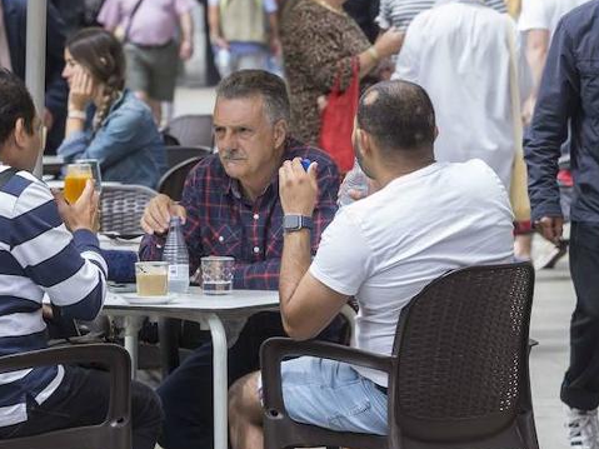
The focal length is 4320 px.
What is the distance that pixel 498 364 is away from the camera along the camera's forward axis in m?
10.7

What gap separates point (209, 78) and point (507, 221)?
141 ft

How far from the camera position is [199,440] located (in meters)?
11.9

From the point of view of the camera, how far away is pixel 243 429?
1120 cm

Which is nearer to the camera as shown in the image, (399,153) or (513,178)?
(399,153)

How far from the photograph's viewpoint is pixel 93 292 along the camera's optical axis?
422 inches

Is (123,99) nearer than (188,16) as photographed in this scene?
Yes

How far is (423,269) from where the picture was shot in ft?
35.0

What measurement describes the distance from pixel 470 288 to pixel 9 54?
1195 centimetres

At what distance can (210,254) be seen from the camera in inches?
486

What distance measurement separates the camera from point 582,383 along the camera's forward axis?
14.4 meters

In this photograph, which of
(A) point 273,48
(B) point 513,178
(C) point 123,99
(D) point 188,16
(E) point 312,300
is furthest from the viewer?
(A) point 273,48

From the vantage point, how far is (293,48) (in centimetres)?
1942

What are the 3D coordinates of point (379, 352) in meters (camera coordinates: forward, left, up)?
(10.71, -0.20, -0.32)

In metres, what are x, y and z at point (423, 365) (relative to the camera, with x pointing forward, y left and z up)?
(10.48, -0.30, -0.34)

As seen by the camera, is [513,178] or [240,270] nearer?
[240,270]

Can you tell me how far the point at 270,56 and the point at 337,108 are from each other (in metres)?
21.6

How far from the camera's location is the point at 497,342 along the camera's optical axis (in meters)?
10.7

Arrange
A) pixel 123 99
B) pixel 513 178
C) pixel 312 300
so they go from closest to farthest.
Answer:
pixel 312 300 < pixel 123 99 < pixel 513 178

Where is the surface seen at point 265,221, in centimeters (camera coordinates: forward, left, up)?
(1224, 10, 1)

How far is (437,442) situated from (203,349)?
147 centimetres

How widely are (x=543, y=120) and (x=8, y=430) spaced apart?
13.3 feet

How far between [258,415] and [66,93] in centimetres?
1049
